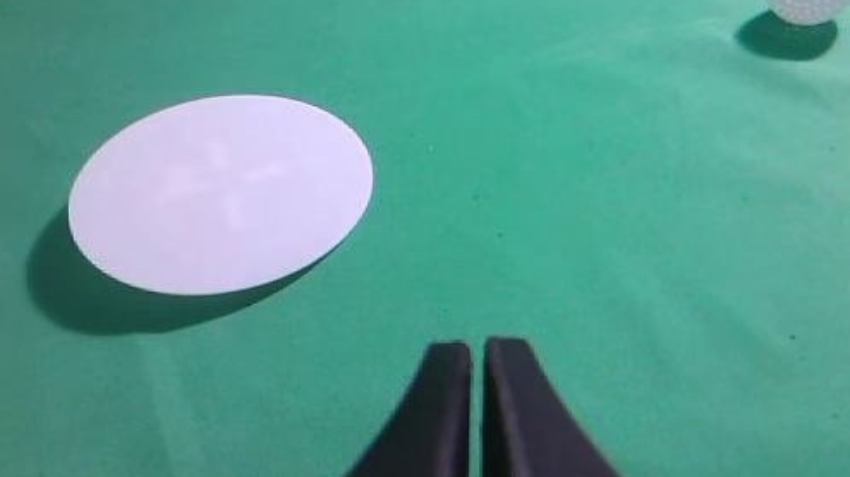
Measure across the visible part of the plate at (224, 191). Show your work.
True size ≈ 11.8 cm
Opposite edges: (69, 217), (373, 171)
Size in pixels = sqrt((373 - 69)^2 + (217 - 171)^2) = 307 px
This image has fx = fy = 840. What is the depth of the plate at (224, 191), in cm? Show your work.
Distance = focal length * true size / size in pixels = 840 * 11.8 / 307 = 32.3 cm
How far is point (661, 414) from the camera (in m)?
0.249
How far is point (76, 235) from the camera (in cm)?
32.2
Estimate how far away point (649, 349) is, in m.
0.267
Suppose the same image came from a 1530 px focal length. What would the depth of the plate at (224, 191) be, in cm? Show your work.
Distance = focal length * true size / size in pixels = 1530 * 11.8 / 307 = 58.8 cm
